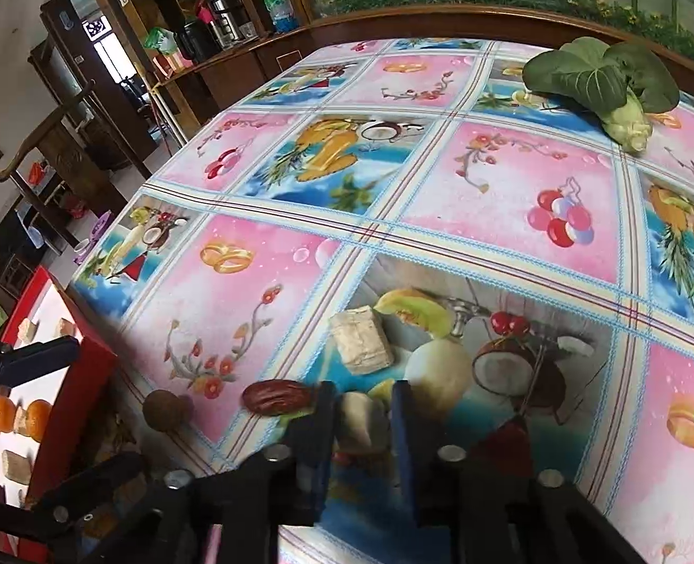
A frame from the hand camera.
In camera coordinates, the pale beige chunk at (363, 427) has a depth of 109 mm.
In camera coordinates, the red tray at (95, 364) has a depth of 155 mm.
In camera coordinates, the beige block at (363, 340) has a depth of 122 mm.
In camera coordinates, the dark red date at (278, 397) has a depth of 123 mm.
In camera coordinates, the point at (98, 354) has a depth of 157 mm.
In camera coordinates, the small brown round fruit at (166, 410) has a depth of 136 mm.
